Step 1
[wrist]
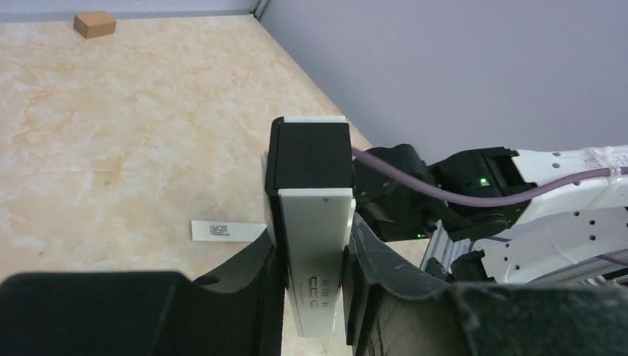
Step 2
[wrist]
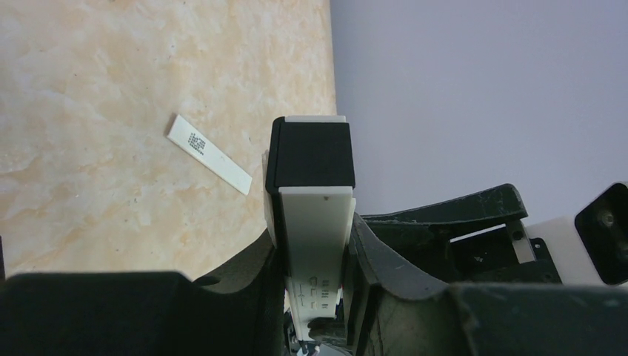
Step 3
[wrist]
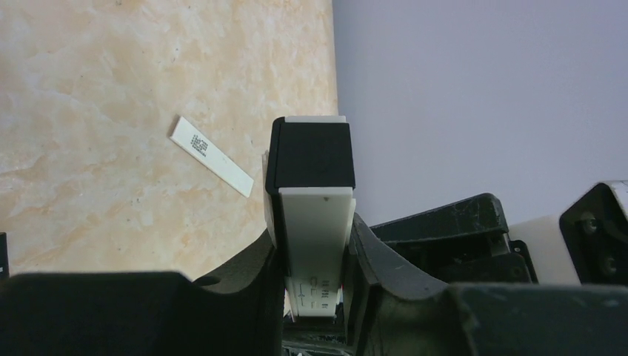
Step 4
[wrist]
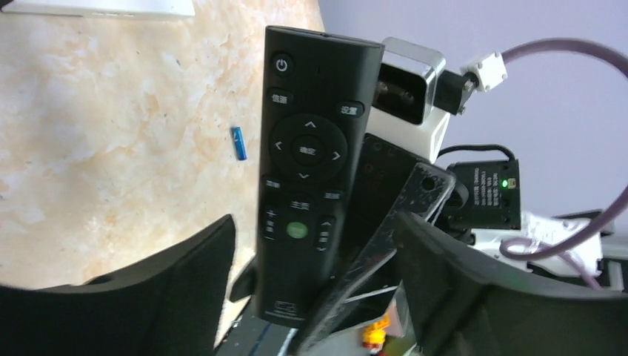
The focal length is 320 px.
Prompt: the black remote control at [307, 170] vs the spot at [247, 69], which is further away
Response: Looks like the spot at [247, 69].

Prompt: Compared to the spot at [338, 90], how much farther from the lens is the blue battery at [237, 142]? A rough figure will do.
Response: by 30 cm

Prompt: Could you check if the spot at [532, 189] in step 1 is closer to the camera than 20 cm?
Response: no

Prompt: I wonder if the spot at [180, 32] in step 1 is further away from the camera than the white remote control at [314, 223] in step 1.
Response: yes

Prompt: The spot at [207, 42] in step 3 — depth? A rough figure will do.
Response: 37 cm or so.

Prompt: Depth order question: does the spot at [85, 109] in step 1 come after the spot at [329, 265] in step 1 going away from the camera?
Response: yes

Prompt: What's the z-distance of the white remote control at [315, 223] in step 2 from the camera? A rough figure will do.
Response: Somewhere near 9 cm.

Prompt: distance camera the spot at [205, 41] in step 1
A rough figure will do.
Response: I'd estimate 65 cm.

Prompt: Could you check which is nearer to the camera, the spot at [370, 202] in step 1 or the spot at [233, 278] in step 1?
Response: The spot at [233, 278] in step 1 is in front.

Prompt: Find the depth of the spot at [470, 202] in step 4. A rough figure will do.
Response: I'd say 24 cm.

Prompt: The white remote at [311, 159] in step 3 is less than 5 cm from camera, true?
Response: no

